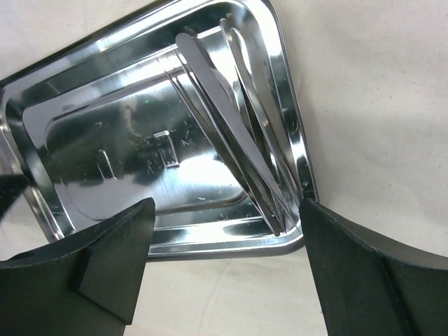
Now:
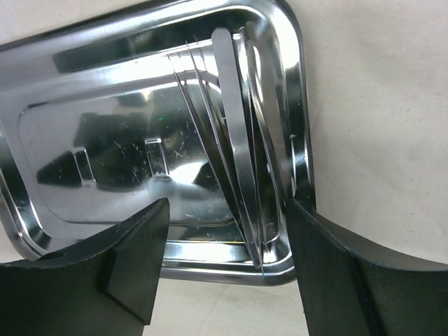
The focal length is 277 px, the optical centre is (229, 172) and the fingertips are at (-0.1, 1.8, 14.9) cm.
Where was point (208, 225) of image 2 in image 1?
[220, 205]
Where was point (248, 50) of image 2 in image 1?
[232, 39]
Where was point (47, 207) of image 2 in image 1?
[77, 209]
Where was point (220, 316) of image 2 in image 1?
[224, 290]
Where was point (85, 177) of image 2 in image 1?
[107, 176]
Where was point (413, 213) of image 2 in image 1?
[390, 183]
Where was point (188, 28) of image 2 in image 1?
[179, 27]
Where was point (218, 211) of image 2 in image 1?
[228, 191]
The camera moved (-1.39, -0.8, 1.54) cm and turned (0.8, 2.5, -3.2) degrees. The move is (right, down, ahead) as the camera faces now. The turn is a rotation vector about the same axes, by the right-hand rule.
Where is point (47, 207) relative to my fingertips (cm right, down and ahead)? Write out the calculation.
Match in image 1: (77, 209)
Lens distortion: too large to triangulate
Depth by eye: about 21.6 cm
Right of the camera: about -14.5 cm
Down from the camera: about 2.8 cm
Offset = (right, down, depth) - fingertips = (-14.5, 2.8, 21.6) - (-0.1, 1.8, 14.9) = (-14.4, 1.0, 6.7) cm
Between the fingers? no
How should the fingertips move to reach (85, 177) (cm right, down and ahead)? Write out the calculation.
Match in image 1: (107, 176)
Lens distortion: small
With the camera's turn undone = (107, 176) rotated by (-0.8, -2.5, 3.2) degrees = (92, 173)
Disparity in x = 92 - 85 = 7 px, too small to triangulate
Depth by eye: about 19.5 cm
Right of the camera = (x - centre x) * depth / focal length = (85 - 229) * 19.5 / 277 = -10.1 cm
Down from the camera = (y - centre y) * depth / focal length = (177 - 172) * 19.5 / 277 = 0.4 cm
Offset = (right, down, depth) - fingertips = (-10.1, 0.4, 19.5) - (-0.1, 1.8, 14.9) = (-10.0, -1.4, 4.6) cm
Between the fingers? no
